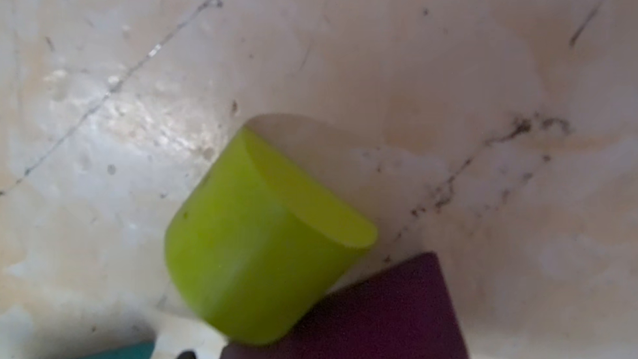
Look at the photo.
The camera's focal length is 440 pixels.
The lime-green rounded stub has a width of 3.3 cm.
